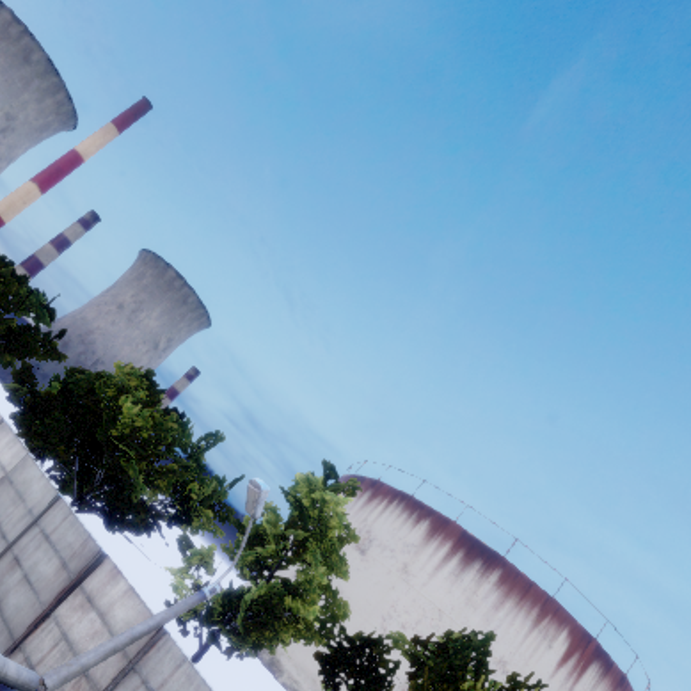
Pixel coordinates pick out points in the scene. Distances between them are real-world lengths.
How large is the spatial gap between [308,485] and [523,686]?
9.09m

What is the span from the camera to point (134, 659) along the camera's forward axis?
11.1 metres

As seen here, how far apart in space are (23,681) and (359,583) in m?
71.8

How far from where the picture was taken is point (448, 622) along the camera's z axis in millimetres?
71221

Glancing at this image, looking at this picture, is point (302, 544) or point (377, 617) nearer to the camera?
point (302, 544)

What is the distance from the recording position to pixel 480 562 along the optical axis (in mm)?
75356

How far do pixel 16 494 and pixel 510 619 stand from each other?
232 ft

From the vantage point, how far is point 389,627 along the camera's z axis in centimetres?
7118

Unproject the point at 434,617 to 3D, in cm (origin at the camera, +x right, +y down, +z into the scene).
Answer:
(1065, 3446, 7169)

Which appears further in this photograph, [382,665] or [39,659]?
[382,665]

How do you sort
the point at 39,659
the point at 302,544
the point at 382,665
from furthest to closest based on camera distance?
the point at 302,544
the point at 382,665
the point at 39,659

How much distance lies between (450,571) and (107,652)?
70804mm

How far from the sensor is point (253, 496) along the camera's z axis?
1237 centimetres

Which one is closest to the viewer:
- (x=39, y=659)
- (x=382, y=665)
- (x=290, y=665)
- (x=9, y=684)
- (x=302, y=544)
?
(x=9, y=684)

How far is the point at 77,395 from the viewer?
852 inches

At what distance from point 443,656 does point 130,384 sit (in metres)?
13.5

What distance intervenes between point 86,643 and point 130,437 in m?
8.80

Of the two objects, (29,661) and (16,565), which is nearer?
(29,661)

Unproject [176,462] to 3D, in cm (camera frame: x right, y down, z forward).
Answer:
(-606, 420, 1923)

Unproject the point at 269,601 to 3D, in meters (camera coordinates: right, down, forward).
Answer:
(-2.36, 7.69, 16.33)

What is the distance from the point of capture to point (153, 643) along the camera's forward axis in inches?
442

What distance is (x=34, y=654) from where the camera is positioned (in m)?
11.8

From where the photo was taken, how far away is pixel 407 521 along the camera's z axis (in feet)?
264
